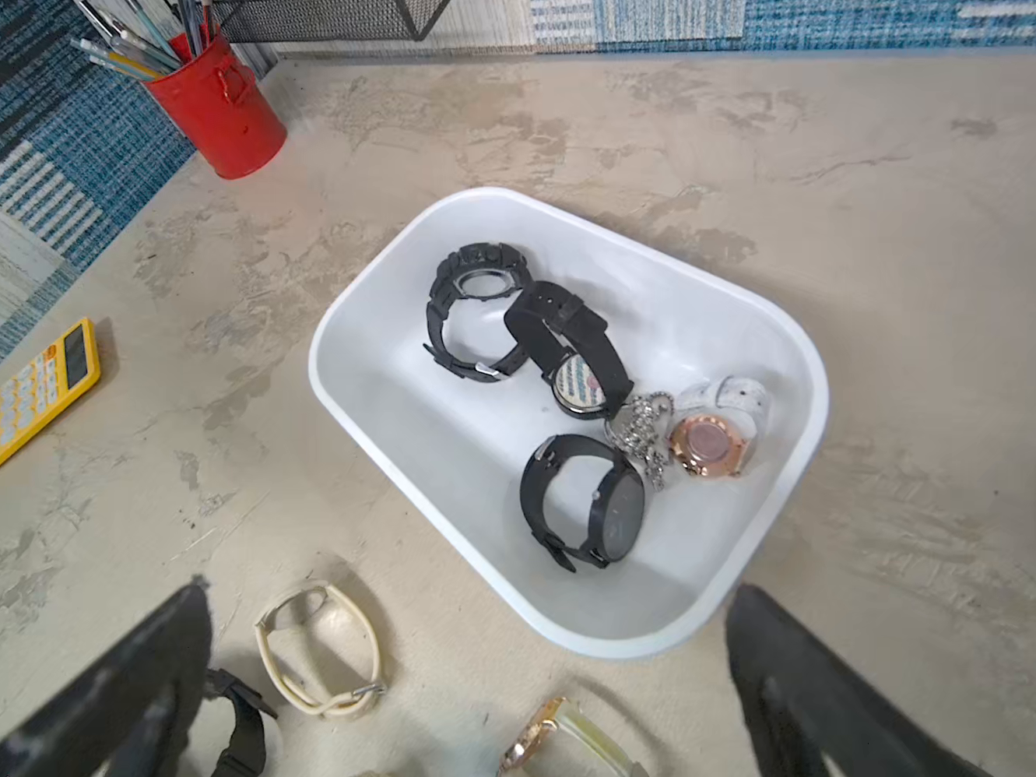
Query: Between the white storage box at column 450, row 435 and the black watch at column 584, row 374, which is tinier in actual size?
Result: black watch
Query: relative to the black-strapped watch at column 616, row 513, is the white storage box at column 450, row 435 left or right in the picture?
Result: left
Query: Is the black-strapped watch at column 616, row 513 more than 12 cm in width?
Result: no
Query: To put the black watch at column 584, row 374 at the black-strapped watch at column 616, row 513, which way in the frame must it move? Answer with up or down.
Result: down
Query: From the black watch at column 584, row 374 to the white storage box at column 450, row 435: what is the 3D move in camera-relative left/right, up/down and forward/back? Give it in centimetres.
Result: 7.7 to the left, 3.8 down, 3.0 forward
